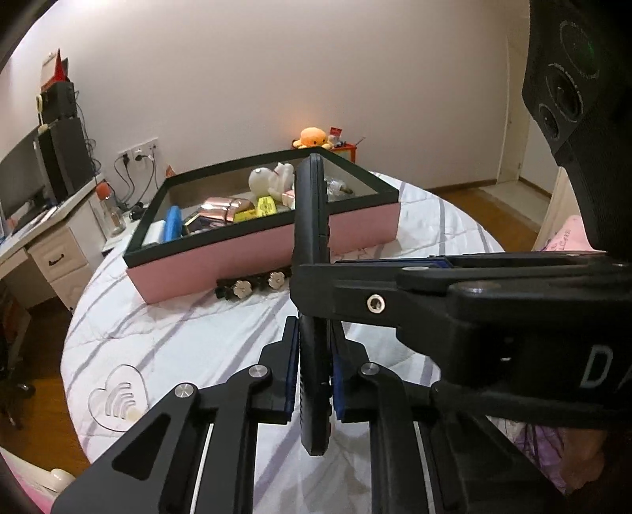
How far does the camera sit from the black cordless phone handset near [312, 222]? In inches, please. Estimated at 4.0 inches.
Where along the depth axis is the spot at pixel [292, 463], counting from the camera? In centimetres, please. Close to 9.8 centimetres.
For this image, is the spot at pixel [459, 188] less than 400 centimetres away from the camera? yes
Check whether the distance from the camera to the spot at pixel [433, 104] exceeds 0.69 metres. yes
